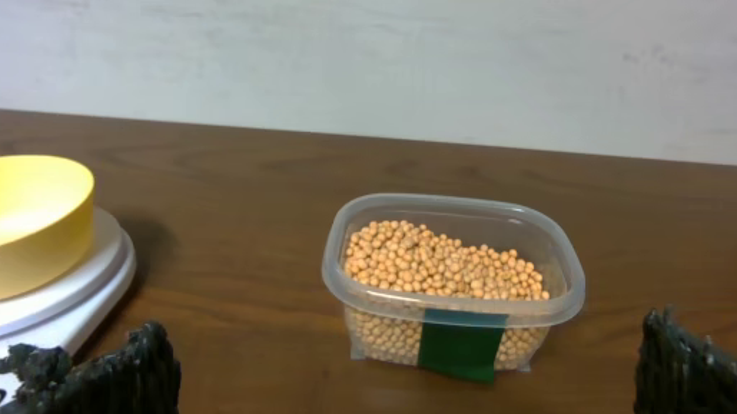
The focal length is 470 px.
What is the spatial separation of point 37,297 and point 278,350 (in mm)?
146

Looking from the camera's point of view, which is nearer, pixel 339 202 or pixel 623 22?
pixel 339 202

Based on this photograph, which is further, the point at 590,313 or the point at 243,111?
the point at 243,111

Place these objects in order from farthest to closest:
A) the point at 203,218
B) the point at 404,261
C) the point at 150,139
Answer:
1. the point at 150,139
2. the point at 203,218
3. the point at 404,261

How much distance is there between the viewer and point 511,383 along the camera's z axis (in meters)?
0.286

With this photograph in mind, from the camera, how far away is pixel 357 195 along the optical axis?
481mm

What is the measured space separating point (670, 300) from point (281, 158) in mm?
417

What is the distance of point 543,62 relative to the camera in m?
0.535

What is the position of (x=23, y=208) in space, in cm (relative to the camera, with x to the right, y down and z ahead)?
(-24.8, 0.1, 34.8)

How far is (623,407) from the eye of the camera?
27.0 cm

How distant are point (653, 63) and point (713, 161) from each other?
166mm

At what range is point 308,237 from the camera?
418mm

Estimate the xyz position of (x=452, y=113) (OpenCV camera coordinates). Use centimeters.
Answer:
(10.7, -11.8, 58.1)

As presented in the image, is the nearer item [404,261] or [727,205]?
[404,261]

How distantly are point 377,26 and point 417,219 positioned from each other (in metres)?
0.295

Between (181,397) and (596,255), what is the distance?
13.31 inches

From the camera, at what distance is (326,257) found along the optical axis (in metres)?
0.284

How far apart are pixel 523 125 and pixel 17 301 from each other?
522mm

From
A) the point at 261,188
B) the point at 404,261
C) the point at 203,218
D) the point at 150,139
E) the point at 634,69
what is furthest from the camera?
the point at 150,139

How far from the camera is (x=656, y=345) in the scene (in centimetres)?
8.1

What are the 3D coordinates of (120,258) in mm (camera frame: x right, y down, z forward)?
(-178, 37, 346)

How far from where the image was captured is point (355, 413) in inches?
10.65

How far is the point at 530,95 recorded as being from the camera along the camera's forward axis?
21.93 inches
